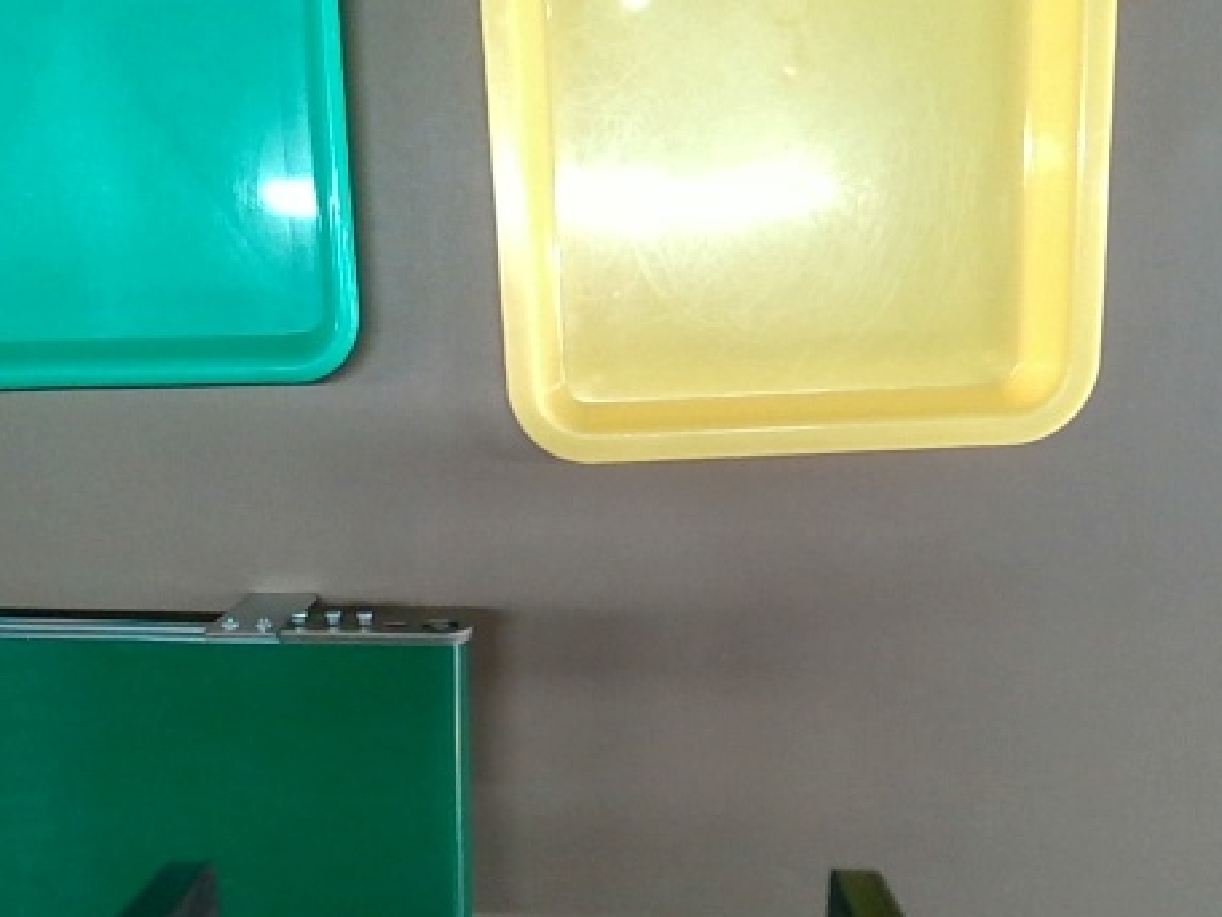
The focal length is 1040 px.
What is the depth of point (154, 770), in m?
0.463
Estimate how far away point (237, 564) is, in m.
0.512
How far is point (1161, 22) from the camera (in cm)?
45.2
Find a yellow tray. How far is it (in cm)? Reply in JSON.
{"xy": [799, 105], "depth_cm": 46.3}
